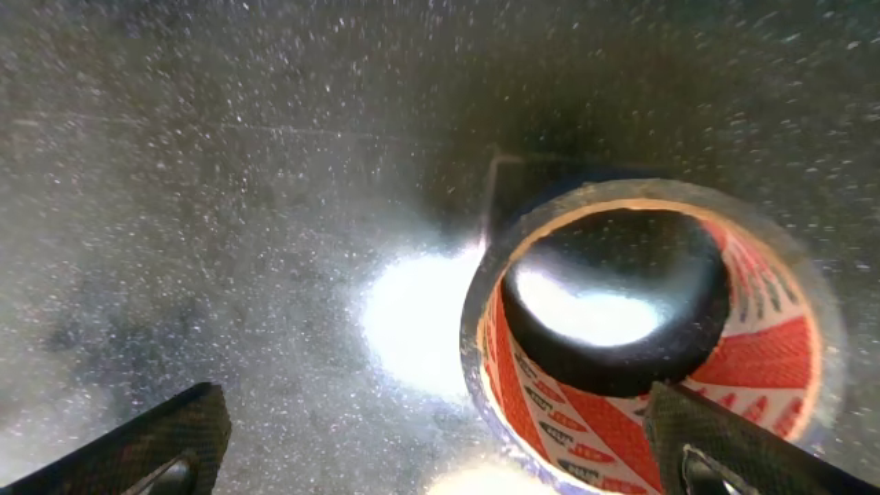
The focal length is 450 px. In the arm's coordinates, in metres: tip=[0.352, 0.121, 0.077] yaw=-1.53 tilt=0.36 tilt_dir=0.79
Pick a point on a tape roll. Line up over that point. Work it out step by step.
Tape roll: pixel (772, 370)
Spot straight below the gripper: (458, 352)
Gap right in the picture ~ 0.081 m
Gap up in the picture ~ -0.003 m
Picture right, in the arm's axes = (cos(yaw), sin(yaw)) = (cos(-1.53), sin(-1.53)) = (0.041, -0.999)
Picture up, in the arm's axes = (-sin(yaw), cos(yaw)) = (0.999, 0.041)
Move = gap right * picture right + gap up * picture up = 0.081 * (0.041, -0.999) + (-0.003) * (0.999, 0.041) = (0.000, -0.081) m
Goal = tip + move = (0.352, 0.121) + (0.000, -0.081) = (0.352, 0.040) m
Distance to move = sqrt(0.000**2 + (-0.081)**2) = 0.081 m
Lined up before moving (within 0.02 m)? 0.081 >= 0.02, so no
